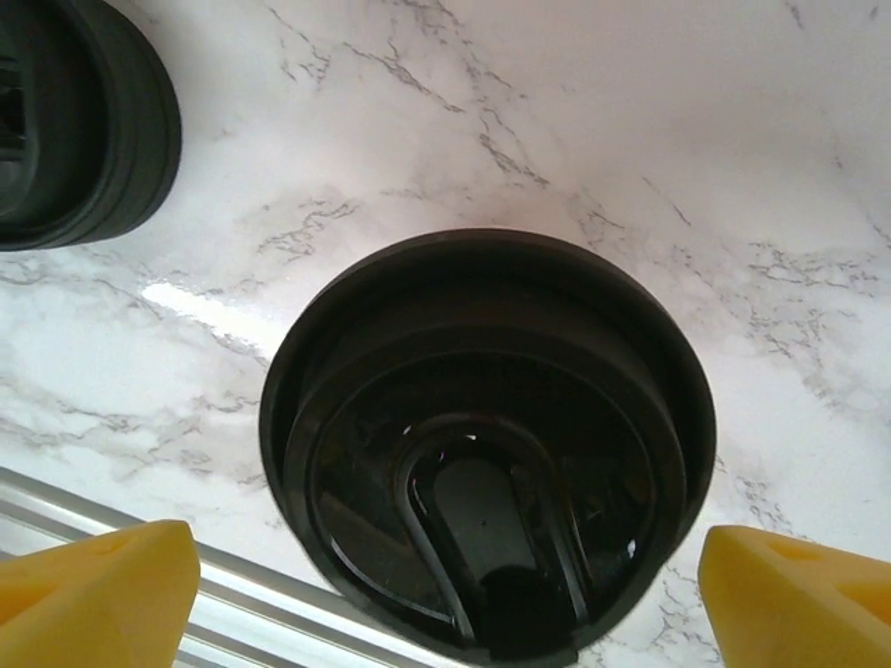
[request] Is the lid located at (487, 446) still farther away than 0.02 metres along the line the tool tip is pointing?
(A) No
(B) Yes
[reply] A
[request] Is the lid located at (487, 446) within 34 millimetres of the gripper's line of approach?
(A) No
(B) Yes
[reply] B
